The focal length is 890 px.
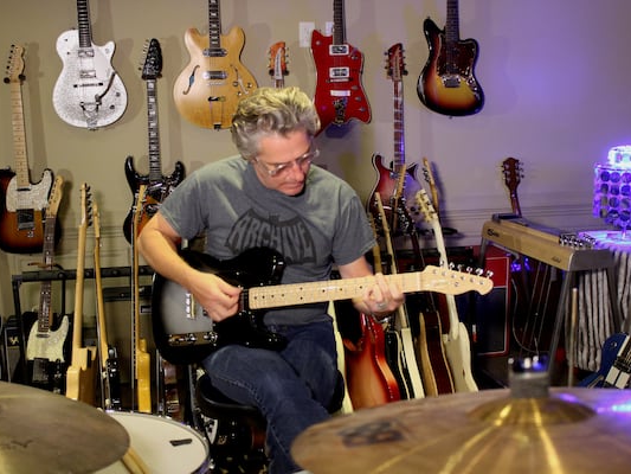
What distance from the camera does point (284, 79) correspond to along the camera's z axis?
4.05 m

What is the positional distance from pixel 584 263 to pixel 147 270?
1826 mm

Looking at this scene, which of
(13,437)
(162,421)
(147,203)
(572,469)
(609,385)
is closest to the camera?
(572,469)

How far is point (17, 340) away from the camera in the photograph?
3.75 m

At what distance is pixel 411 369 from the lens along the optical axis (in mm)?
3415

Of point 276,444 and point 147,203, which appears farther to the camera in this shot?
point 147,203

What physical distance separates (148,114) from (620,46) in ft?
7.71

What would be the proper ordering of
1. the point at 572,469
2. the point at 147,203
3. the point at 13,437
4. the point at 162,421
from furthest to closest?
the point at 147,203
the point at 162,421
the point at 13,437
the point at 572,469

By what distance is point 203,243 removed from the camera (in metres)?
4.00

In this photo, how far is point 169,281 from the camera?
2.85 metres

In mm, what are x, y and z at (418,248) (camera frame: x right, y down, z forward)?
(448, 49, 3869)

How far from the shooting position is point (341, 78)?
13.1ft

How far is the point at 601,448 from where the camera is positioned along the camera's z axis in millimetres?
1056

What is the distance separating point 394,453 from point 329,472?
0.08 metres

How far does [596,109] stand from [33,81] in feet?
8.88

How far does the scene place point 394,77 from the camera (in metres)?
4.01

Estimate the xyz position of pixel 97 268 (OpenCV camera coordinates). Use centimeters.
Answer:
(-88, 13, 358)

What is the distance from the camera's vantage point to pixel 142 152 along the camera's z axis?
4010 mm

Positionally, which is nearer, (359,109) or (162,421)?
(162,421)

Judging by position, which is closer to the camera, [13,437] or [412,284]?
[13,437]

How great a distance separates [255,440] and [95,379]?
1.06 metres

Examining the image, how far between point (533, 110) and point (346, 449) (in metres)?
3.51

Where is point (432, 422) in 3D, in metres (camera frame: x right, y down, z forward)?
(0.16, 0.25, 1.19)
